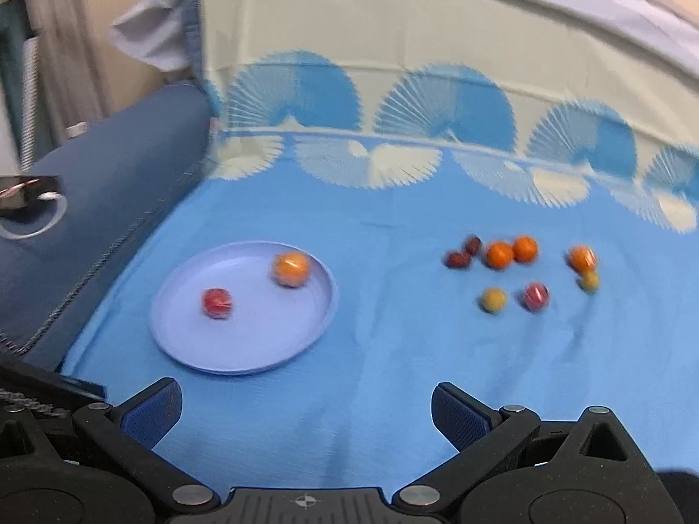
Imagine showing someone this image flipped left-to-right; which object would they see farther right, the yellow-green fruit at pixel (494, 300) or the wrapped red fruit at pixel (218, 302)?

The wrapped red fruit

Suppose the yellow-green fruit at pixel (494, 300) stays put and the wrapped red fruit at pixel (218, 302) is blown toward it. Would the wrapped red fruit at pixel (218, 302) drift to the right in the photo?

Yes

